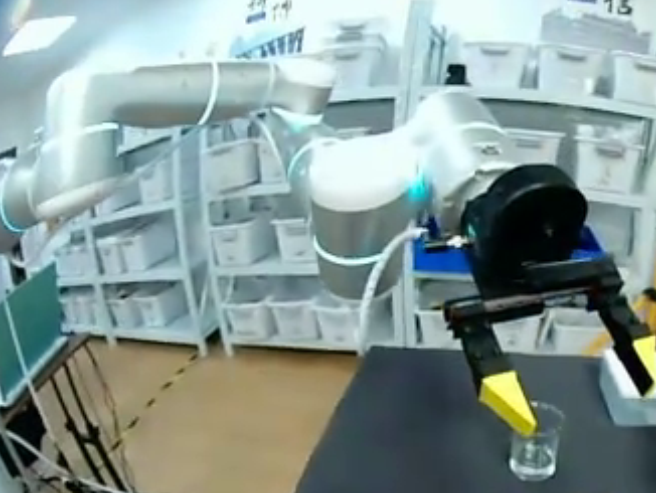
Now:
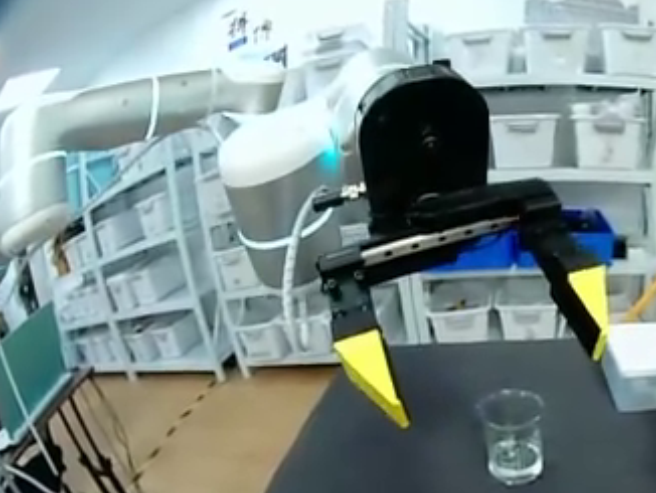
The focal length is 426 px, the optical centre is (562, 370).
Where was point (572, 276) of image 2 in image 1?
[636, 342]
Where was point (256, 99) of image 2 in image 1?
[307, 100]
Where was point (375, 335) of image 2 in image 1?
[511, 375]
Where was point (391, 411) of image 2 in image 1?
[524, 427]
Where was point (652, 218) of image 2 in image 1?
[639, 240]
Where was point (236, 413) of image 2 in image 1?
[220, 389]
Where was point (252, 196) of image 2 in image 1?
[339, 218]
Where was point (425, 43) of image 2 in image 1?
[442, 44]
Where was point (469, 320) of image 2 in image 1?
hidden
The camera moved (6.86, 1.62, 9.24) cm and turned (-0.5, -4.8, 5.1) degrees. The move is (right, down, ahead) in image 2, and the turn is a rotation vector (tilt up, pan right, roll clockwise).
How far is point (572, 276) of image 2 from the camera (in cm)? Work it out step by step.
Match in image 1: (636, 342)
Lens distortion: small
With the camera's turn undone = (636, 342) rotated by (0.5, 4.8, -5.1) degrees = (670, 330)
Disparity in x = 670 - 572 = 98 px
Pixels from centre = 670 - 562 = 108 px
Depth = (focal length · move right - pixels from centre · move ahead) / disparity = (426 · 6.86 - 108 · 9.24) / 98 = (2922.36 - 997.92) / 98 = 1924.44 / 98 = 19.6 cm
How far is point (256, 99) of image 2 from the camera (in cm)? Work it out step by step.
Match in image 1: (307, 100)
Lens distortion: too large to triangulate
Estimated depth ≈ 41.9 cm
